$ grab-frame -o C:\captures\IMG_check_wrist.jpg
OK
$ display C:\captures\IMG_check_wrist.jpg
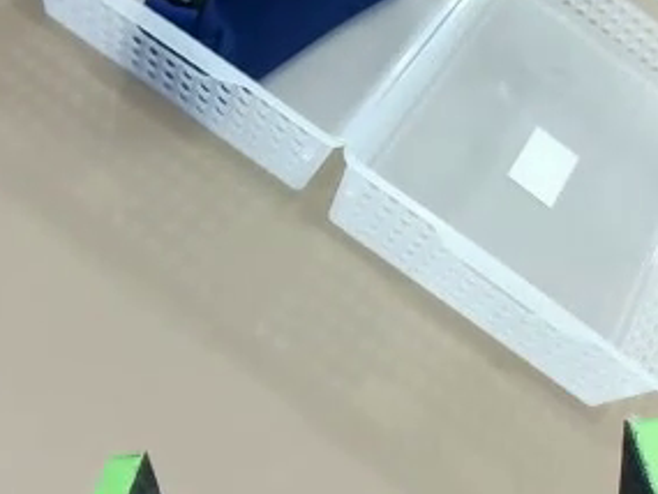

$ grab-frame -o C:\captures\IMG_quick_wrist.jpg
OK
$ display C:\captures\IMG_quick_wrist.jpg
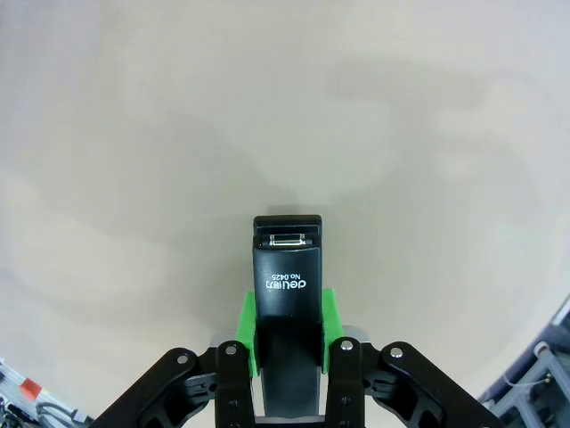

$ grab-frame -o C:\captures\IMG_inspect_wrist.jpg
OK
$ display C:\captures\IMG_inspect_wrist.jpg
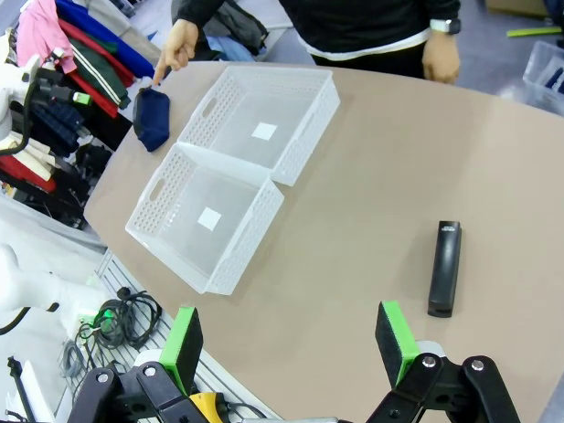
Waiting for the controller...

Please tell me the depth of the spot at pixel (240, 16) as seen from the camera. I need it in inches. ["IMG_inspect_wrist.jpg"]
I'd say 81 inches.

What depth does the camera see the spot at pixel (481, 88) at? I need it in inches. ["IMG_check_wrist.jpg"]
It's 21 inches away.

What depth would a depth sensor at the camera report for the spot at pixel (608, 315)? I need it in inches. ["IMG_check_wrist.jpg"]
It's 20 inches away.

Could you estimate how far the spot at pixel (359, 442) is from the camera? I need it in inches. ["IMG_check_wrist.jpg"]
The camera is 17 inches from the spot at pixel (359, 442).

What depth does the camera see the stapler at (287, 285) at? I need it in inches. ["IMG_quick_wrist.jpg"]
5 inches.

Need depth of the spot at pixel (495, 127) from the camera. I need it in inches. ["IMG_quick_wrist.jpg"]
That's 6 inches.

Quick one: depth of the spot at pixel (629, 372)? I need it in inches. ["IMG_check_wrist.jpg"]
Depth: 16 inches.

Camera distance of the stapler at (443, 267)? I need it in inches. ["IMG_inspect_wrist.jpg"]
14 inches, roughly.

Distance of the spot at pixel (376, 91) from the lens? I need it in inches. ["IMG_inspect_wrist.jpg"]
Roughly 22 inches from the viewpoint.

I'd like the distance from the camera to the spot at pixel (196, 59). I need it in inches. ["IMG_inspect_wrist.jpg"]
85 inches from the camera.

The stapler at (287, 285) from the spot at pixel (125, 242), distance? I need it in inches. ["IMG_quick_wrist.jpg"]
It comes to 5 inches.

